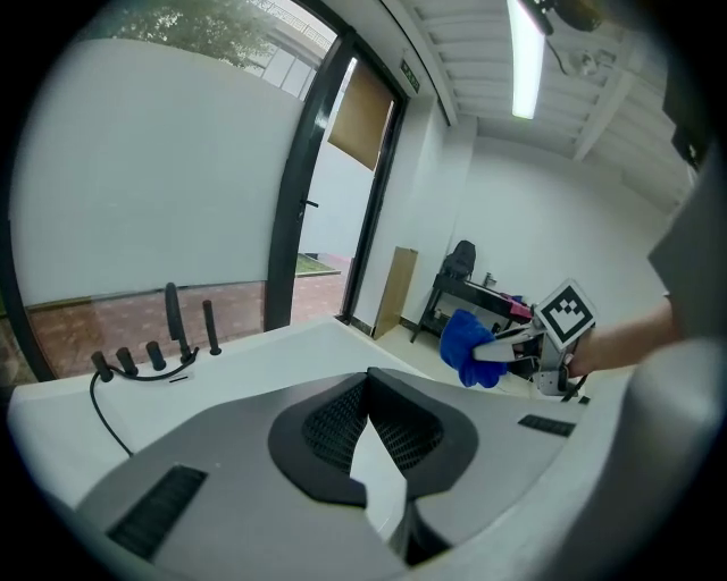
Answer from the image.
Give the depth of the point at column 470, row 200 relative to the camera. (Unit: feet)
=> approx. 5.5 ft
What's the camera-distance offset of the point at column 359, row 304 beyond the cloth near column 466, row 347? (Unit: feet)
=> approx. 5.2 ft
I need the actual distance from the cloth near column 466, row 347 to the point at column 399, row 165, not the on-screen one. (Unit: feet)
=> approx. 5.7 ft
